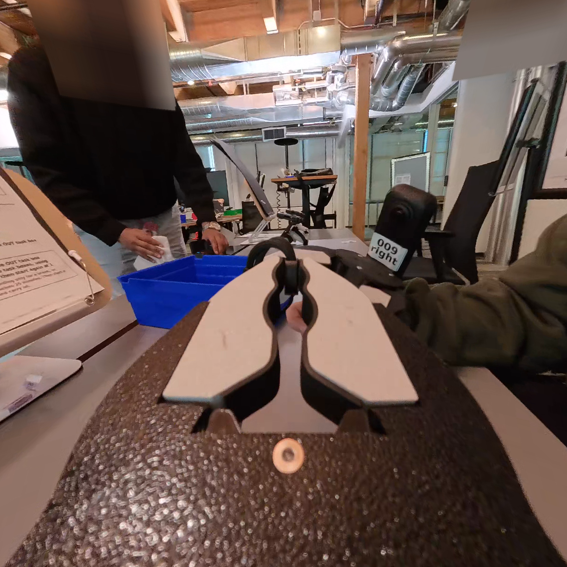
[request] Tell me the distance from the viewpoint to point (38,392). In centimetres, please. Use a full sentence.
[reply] In camera coordinates, point (38,392) has a depth of 33.5 centimetres.
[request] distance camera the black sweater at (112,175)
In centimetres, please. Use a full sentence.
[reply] Measured from the camera, the black sweater at (112,175) is 79.0 centimetres away.
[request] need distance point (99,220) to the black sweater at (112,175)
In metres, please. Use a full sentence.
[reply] Taking depth into account, point (99,220) and the black sweater at (112,175) are 0.149 metres apart.
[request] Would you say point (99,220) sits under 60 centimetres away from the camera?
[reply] no
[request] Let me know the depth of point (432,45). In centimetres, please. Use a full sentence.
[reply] From the lens, point (432,45) is about 271.8 centimetres away.
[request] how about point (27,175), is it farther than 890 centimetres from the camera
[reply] no
